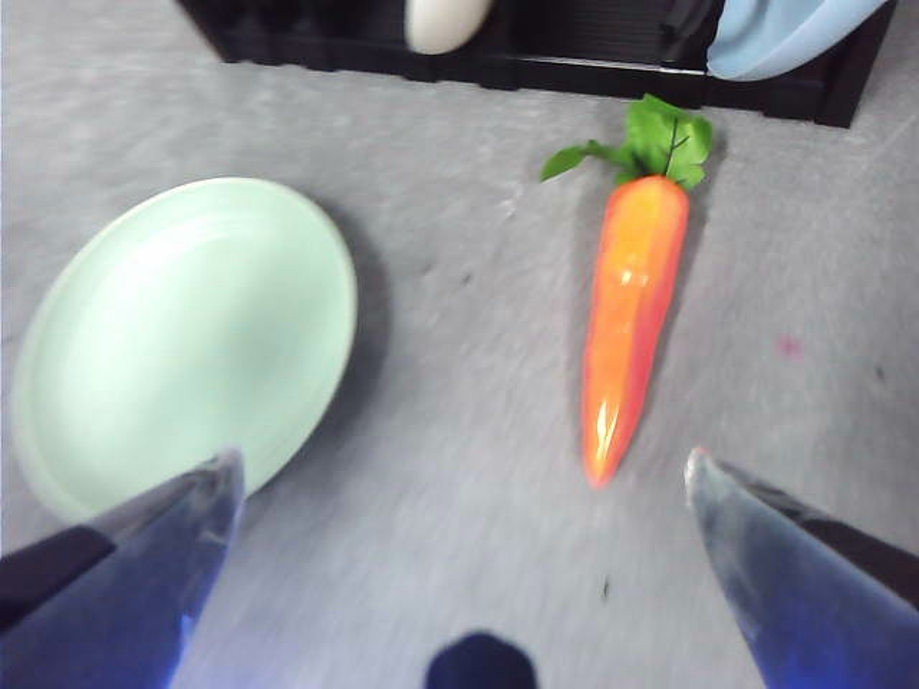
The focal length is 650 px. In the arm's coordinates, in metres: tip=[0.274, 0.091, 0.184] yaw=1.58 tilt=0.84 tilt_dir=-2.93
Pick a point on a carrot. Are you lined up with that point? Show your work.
Carrot: pixel (662, 157)
Spot straight below the gripper: (549, 564)
Gap right in the image ≈ 0.067 m
Gap up in the image ≈ 0.182 m
Image right, in the arm's axes = (cos(yaw), sin(yaw)) = (cos(1.58), sin(1.58)) = (-0.009, 1.000)
Image up, in the arm's axes = (-sin(yaw), cos(yaw)) = (-1.000, -0.009)
Move = gap right × image right + gap up × image up = 0.067 × (-0.009, 1.000) + 0.182 × (-1.000, -0.009) = (-0.183, 0.065) m
New position = tip + move = (0.274, 0.091) + (-0.183, 0.065) = (0.091, 0.156) m
Distance to move = √((-0.183)² + 0.065²) = 0.194 m
Lined up (within 0.02 m)? 0.194 ≥ 0.02, so no
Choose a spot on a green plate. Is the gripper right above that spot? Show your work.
Green plate: pixel (193, 336)
Spot straight below the gripper: (549, 564)
Gap right in the image ≈ -0.198 m
Gap up in the image ≈ 0.128 m
Image right, in the arm's axes = (cos(yaw), sin(yaw)) = (cos(1.58), sin(1.58)) = (-0.009, 1.000)
Image up, in the arm's axes = (-sin(yaw), cos(yaw)) = (-1.000, -0.009)
Move = gap right × image right + gap up × image up = -0.198 × (-0.009, 1.000) + 0.128 × (-1.000, -0.009) = (-0.126, -0.199) m
New position = tip + move = (0.274, 0.091) + (-0.126, -0.199) = (0.148, -0.108) m
Distance to move = √((-0.126)² + (-0.199)²) = 0.236 m
Lined up (within 0.02 m)? 0.236 ≥ 0.02, so no
